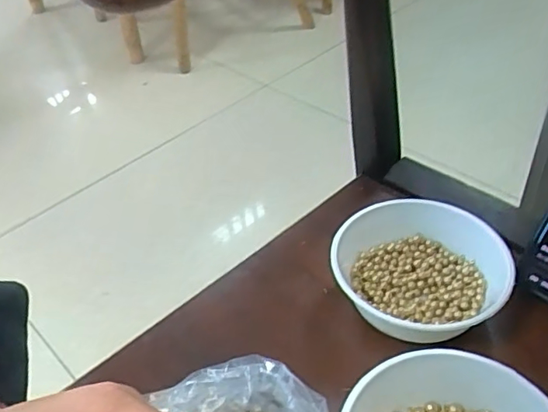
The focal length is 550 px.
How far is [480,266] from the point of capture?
15.17 inches

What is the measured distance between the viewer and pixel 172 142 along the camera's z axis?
1407 millimetres

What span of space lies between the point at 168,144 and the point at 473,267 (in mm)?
1107

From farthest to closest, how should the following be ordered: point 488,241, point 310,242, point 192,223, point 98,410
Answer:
point 192,223
point 310,242
point 488,241
point 98,410

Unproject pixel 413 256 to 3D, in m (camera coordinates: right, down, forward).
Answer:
(0.103, 0.037, 0.405)

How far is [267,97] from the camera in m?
1.518

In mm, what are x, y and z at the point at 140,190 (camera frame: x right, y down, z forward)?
(-322, -36, 1317)

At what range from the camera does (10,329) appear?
447mm

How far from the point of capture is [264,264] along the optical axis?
0.433m

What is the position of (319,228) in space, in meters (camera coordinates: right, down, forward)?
(0.037, 0.019, 0.452)

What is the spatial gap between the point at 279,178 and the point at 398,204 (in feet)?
3.036

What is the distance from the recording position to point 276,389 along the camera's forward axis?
1.049 ft

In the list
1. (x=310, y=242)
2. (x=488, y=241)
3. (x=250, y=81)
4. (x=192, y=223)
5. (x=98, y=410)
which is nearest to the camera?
(x=98, y=410)

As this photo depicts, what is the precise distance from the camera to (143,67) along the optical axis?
1.734m

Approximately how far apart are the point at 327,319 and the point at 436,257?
0.303 ft

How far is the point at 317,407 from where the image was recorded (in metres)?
0.297

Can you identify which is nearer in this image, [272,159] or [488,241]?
[488,241]

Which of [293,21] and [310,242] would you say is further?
[293,21]

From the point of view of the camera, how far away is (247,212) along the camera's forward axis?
1270 mm

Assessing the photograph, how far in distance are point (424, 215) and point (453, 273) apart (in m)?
0.046

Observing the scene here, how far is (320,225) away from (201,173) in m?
0.922

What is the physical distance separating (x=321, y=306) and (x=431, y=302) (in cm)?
7.7

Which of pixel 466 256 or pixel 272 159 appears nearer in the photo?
pixel 466 256
